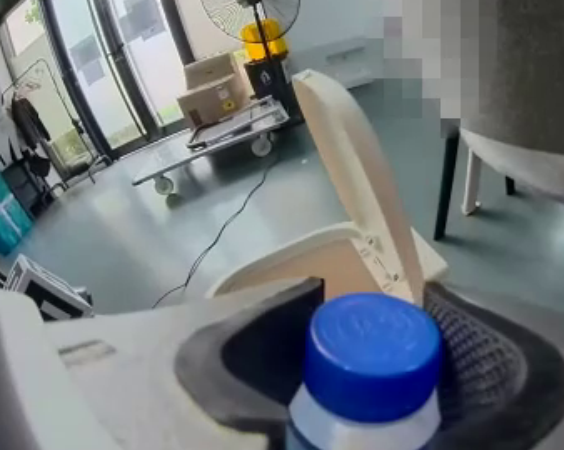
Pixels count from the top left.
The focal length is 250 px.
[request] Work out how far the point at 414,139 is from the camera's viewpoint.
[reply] 1.19 m
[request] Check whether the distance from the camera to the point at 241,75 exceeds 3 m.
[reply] nope
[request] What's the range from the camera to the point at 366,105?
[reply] 1.78 m
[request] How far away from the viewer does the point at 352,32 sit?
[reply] 1.99 m
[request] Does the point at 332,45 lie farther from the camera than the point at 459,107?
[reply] yep
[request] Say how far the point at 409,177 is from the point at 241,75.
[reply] 2.21 m
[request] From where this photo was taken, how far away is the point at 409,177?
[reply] 1.00 m
